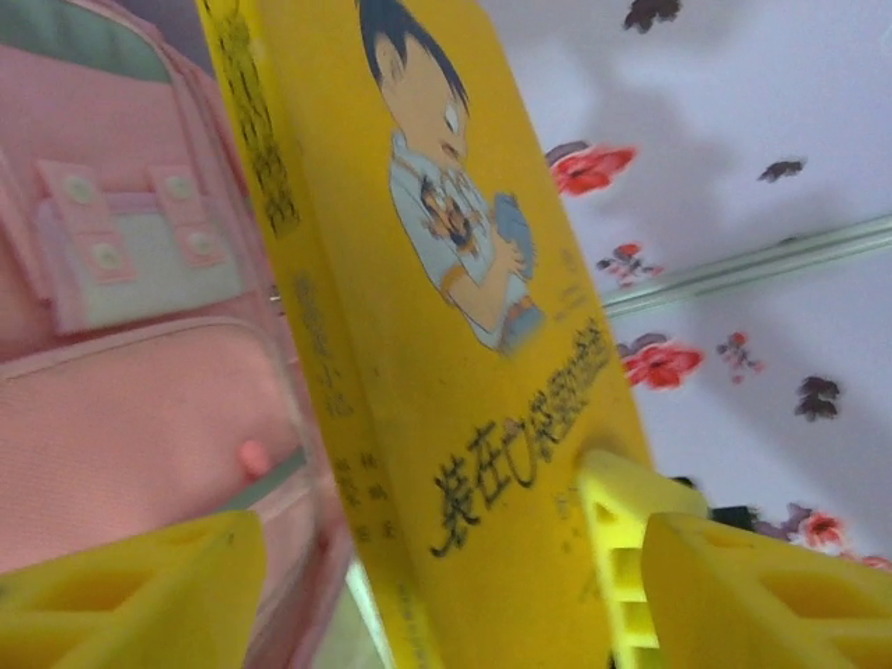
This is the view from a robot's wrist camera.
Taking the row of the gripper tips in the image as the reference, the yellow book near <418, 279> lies above it.
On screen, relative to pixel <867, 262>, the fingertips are lower.
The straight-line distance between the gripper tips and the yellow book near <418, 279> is 0.05 m.
